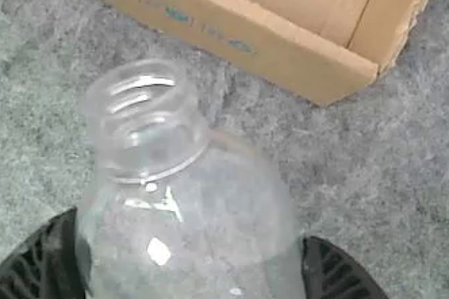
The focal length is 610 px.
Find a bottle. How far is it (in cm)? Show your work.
Location: (188, 250)
Endpoints: (80, 265), (300, 265)
Span in pixels = 300 - 80 = 220 px
True span ≈ 4.5 cm
Depth = focal length × true span / span in pixels = 610 × 4.5 / 220 = 12.5 cm
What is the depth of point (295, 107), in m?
0.230
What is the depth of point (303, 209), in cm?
22.4
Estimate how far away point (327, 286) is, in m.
0.113
